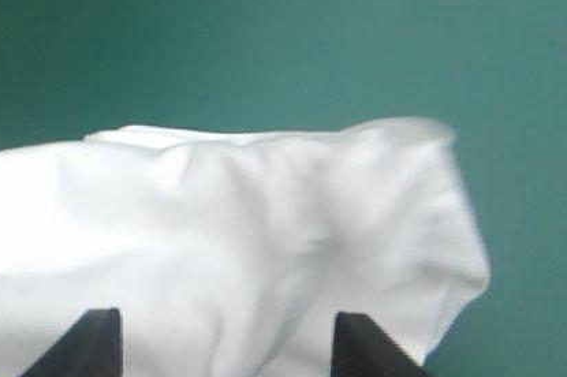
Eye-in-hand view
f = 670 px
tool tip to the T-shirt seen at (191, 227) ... 0.07 m
